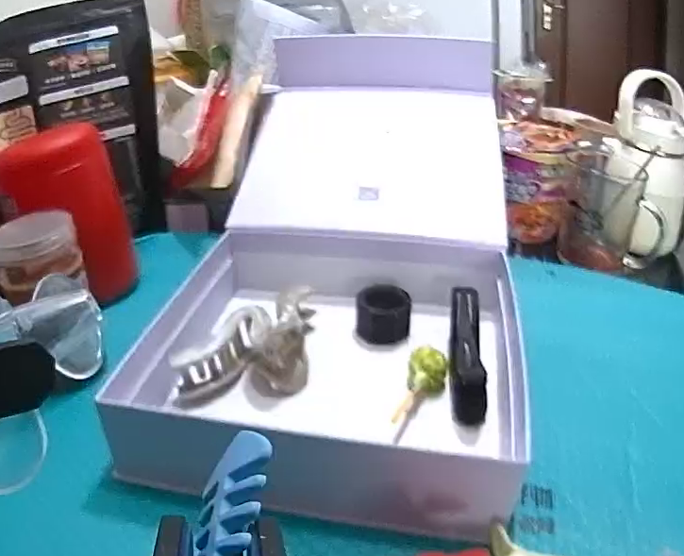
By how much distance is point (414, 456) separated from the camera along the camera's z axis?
25.3cm

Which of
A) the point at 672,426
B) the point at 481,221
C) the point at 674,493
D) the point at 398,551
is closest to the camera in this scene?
the point at 398,551

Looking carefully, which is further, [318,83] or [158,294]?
[318,83]

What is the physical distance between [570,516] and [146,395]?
25.8 cm

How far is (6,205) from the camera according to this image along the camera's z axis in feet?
1.375

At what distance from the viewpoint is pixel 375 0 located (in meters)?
1.051

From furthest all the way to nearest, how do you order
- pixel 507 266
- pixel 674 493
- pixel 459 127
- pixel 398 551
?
pixel 459 127
pixel 507 266
pixel 674 493
pixel 398 551

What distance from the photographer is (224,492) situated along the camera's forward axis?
11.6 cm

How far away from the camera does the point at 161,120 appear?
0.573m

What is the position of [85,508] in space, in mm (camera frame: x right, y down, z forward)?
(-139, 125, 279)

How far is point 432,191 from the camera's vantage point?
1.551 feet

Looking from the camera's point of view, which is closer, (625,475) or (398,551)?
(398,551)

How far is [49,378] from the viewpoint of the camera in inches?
5.23

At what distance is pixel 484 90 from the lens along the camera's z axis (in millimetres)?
569

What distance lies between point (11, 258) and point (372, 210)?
0.886 ft

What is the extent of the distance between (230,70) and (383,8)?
246 mm

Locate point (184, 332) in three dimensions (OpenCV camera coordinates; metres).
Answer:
(-0.107, 0.036, 0.383)

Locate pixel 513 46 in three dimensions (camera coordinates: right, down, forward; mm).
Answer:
(345, -450, 1035)

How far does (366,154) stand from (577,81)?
3.647 m

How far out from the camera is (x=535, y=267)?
19.97 inches

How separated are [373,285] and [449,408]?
0.119m

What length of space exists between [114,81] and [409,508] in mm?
454

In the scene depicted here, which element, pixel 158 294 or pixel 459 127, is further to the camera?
pixel 459 127
